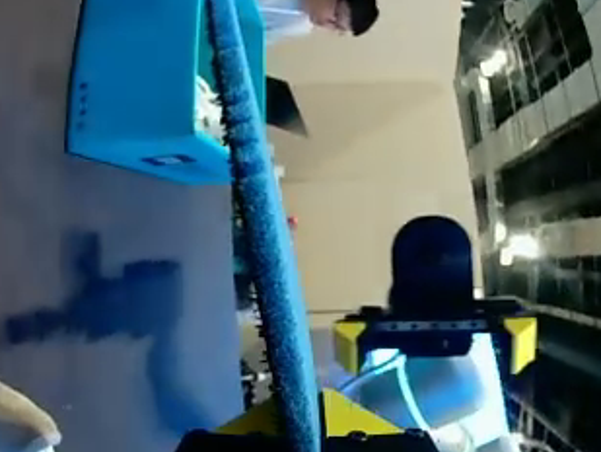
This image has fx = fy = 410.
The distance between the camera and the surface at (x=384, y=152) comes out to 254 centimetres.
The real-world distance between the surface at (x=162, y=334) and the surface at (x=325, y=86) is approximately 243 centimetres.
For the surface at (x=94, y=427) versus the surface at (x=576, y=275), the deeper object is the surface at (x=576, y=275).
